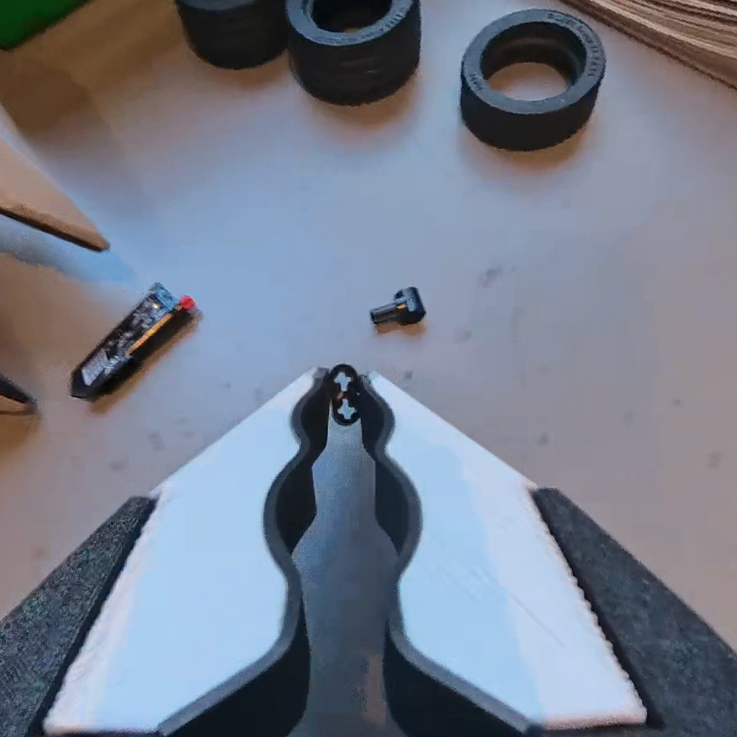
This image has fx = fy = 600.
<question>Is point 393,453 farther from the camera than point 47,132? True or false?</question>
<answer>false</answer>
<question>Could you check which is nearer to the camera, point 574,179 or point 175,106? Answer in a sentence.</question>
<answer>When point 574,179 and point 175,106 are compared by distance to the camera, the closer is point 574,179.</answer>
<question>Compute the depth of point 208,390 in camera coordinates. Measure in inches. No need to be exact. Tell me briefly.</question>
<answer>In camera coordinates, point 208,390 has a depth of 7 in.</answer>
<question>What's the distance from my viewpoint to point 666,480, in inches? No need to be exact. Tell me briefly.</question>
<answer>From the lens, point 666,480 is about 6 in away.</answer>
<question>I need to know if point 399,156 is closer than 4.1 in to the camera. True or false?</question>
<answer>false</answer>
